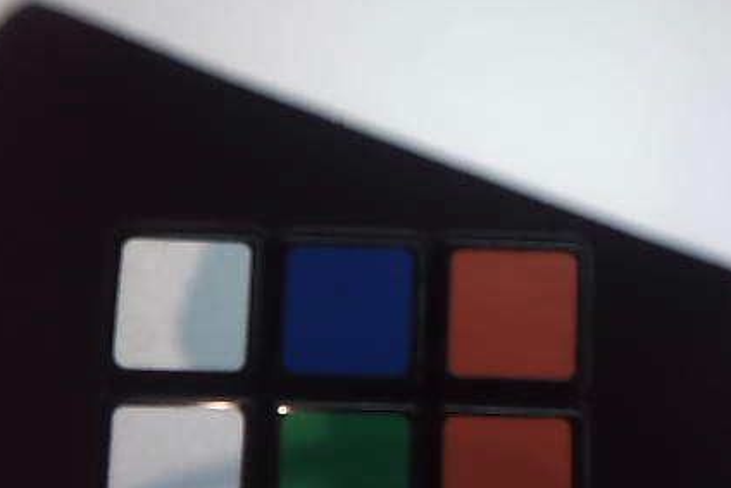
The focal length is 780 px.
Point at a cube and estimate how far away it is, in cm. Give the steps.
Location: (345, 431)
Endpoints: (280, 477), (409, 480)
Span in the image = sqrt((409 - 280)^2 + (480 - 477)^2) = 129 px
Physical span ≈ 1.5 cm
Distance from the camera = focal length * physical span / span in the image = 780 * 1.5 / 129 = 9.1 cm
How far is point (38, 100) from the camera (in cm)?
31.1
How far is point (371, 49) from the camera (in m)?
0.30
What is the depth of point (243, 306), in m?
0.10
